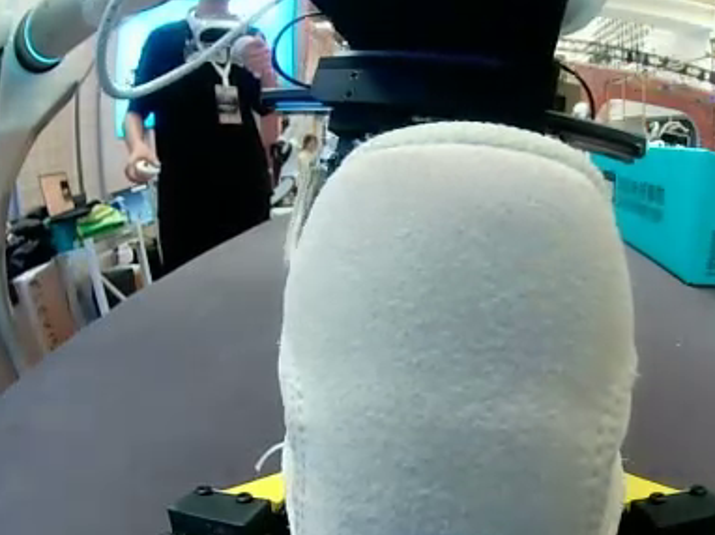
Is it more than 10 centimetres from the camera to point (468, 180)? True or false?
false

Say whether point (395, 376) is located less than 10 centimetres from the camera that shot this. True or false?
true

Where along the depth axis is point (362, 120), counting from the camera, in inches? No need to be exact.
around 5 inches

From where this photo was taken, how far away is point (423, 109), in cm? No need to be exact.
around 12 centimetres

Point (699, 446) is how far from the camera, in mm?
around 113 millimetres

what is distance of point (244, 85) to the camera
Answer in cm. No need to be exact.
around 115 centimetres

